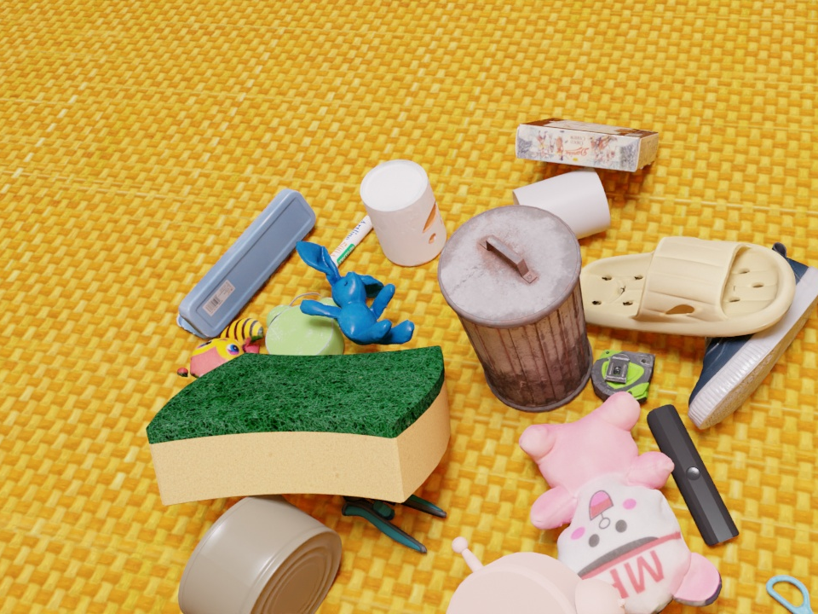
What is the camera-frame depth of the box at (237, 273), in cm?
96.1
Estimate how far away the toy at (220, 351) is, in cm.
89.2
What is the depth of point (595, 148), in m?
0.93
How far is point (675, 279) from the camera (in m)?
0.77
